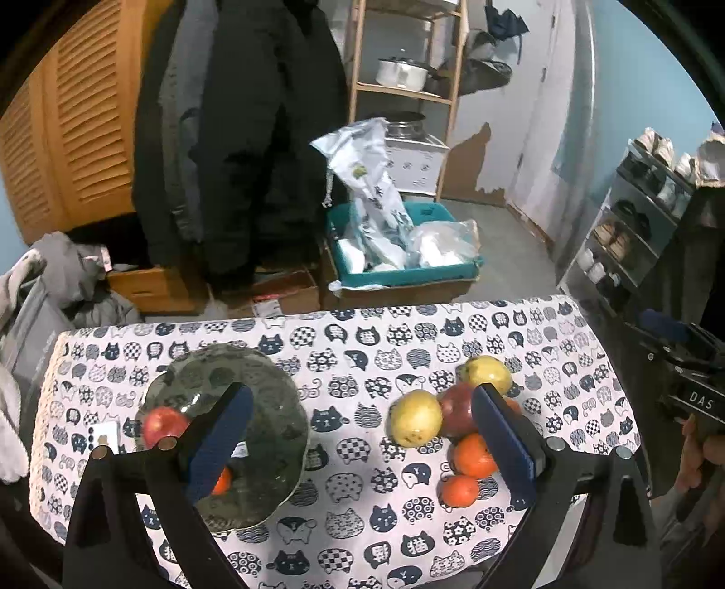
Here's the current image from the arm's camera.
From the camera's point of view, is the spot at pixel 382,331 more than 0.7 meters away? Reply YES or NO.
NO
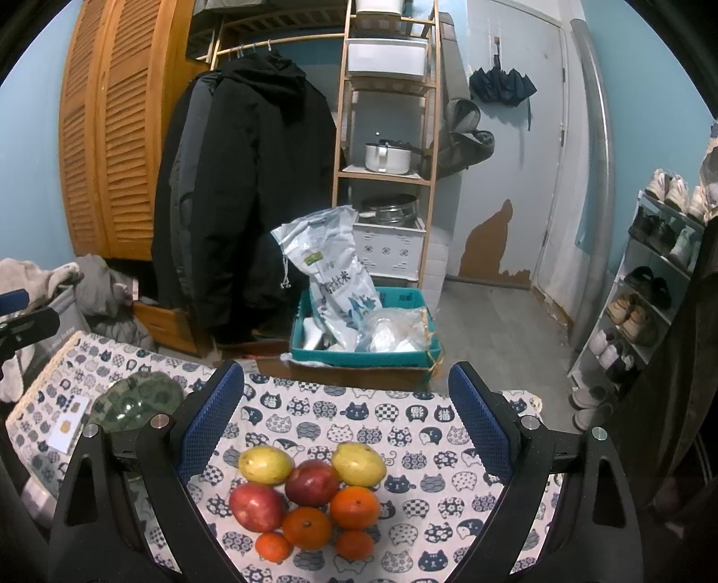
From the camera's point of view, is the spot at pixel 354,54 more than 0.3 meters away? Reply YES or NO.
YES
